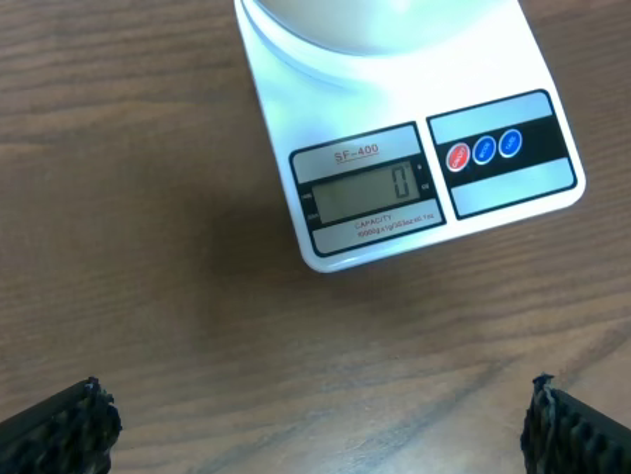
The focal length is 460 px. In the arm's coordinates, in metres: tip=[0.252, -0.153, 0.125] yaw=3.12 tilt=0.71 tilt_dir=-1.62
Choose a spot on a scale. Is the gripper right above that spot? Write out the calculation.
Scale: pixel (425, 148)
Where the gripper would land: (314, 391)
Offset right in the image ~ 0.053 m
Offset up in the image ~ 0.119 m
Image right, in the arm's axes = (cos(yaw), sin(yaw)) = (cos(3.12), sin(3.12)) = (-1.000, 0.022)
Image up, in the arm's axes = (-sin(yaw), cos(yaw)) = (-0.022, -1.000)
Move = offset right * image right + offset up * image up = 0.053 * (-1.000, 0.022) + 0.119 * (-0.022, -1.000) = (-0.056, -0.118) m
Target = tip + move = (0.252, -0.153) + (-0.056, -0.118) = (0.196, -0.271) m
Distance to move = sqrt((-0.056)**2 + (-0.118)**2) = 0.131 m
Lined up (within 0.02 m)? 0.131 >= 0.02, so no
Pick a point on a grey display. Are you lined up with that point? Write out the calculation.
Grey display: pixel (381, 189)
Where the gripper would land: (314, 391)
Offset right in the image ~ 0.031 m
Offset up in the image ~ 0.097 m
Image right, in the arm's axes = (cos(yaw), sin(yaw)) = (cos(3.12), sin(3.12)) = (-1.000, 0.022)
Image up, in the arm's axes = (-sin(yaw), cos(yaw)) = (-0.022, -1.000)
Move = offset right * image right + offset up * image up = 0.031 * (-1.000, 0.022) + 0.097 * (-0.022, -1.000) = (-0.033, -0.096) m
Target = tip + move = (0.252, -0.153) + (-0.033, -0.096) = (0.219, -0.249) m
Distance to move = sqrt((-0.033)**2 + (-0.096)**2) = 0.102 m
Lined up (within 0.02 m)? 0.102 >= 0.02, so no
